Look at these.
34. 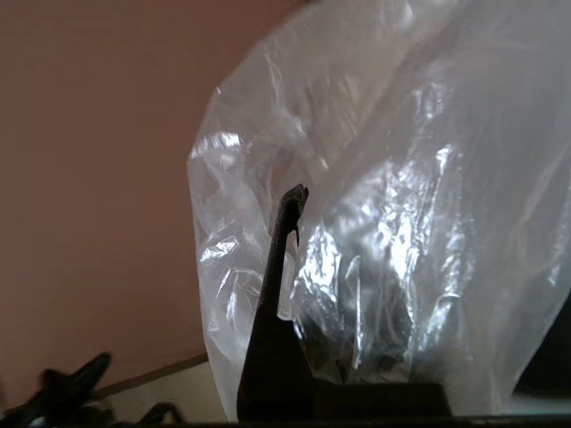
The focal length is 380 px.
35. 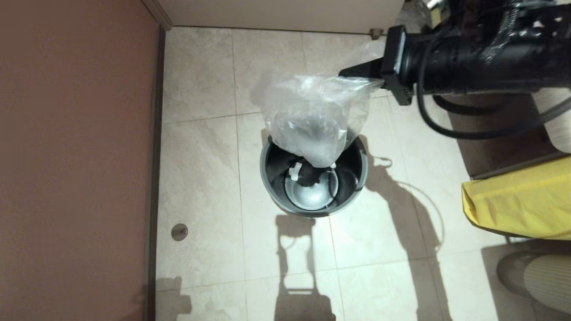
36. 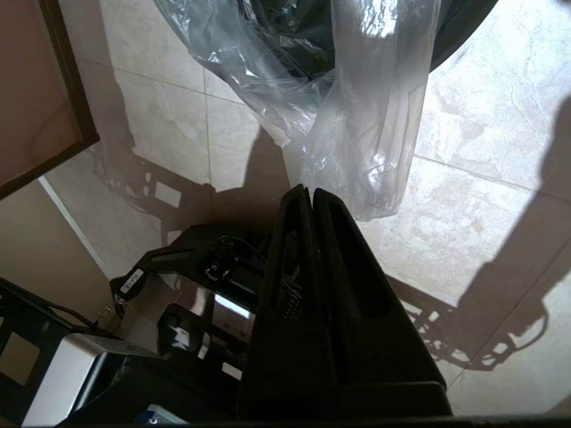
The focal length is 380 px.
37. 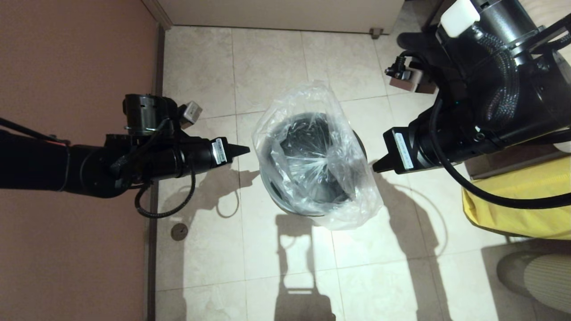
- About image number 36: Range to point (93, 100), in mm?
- Roughly 802 mm.
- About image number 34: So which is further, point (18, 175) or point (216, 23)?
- Point (216, 23).
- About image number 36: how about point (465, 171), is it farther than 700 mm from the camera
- No.
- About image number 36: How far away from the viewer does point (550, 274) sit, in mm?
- Roughly 594 mm.
